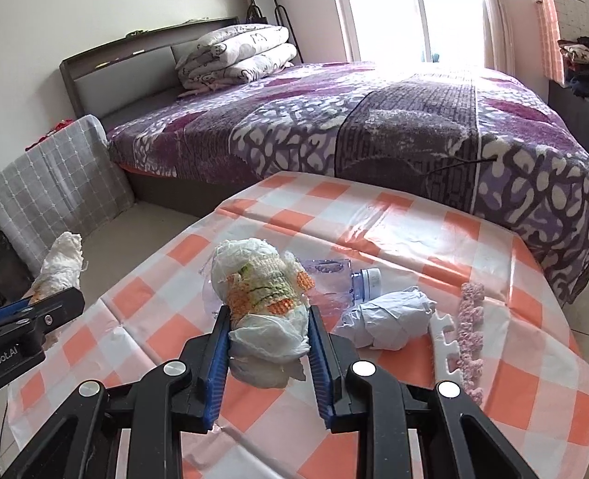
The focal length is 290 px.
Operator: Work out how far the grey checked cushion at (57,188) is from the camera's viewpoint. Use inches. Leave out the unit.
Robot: 36.5
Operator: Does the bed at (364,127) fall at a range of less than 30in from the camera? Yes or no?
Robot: yes
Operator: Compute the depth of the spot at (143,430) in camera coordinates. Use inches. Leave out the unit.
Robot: 1.9
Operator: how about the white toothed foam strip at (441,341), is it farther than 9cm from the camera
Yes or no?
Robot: yes
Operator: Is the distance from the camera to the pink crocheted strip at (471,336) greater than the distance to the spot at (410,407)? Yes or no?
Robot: yes
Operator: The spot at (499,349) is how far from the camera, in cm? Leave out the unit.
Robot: 20.7
